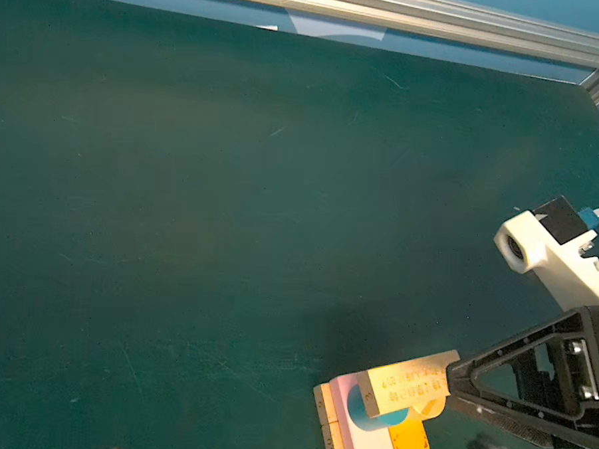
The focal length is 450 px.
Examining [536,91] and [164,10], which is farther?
[536,91]

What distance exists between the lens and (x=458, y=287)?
0.429 meters

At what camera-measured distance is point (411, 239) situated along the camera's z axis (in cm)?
43.3

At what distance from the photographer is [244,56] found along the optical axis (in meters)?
0.451

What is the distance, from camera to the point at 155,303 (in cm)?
31.9

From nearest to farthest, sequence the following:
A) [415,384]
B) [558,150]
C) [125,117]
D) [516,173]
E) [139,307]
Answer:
1. [415,384]
2. [139,307]
3. [125,117]
4. [516,173]
5. [558,150]

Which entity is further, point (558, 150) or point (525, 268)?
point (558, 150)

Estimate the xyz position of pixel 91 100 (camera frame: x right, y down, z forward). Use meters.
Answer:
(-0.174, -0.097, 0.366)

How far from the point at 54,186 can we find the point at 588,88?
76.0 cm

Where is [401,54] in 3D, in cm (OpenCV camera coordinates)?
(12.8, -20.0, 55.2)

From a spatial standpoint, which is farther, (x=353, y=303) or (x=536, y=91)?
(x=536, y=91)

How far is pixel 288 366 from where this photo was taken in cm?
33.6

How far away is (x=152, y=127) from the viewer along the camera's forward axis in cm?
37.8

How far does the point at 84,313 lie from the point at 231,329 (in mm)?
100

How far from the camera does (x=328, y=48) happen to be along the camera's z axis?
1.656 ft

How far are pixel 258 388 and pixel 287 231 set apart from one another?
12.1 centimetres

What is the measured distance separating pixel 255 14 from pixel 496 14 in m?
0.284

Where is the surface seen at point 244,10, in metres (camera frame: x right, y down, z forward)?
(-0.059, -0.213, 0.463)

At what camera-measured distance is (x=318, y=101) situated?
46.4cm

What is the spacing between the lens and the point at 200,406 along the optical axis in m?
0.303

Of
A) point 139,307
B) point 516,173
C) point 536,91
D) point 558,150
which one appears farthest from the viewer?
point 536,91

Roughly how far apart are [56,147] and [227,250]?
150mm

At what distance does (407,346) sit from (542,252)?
143 millimetres
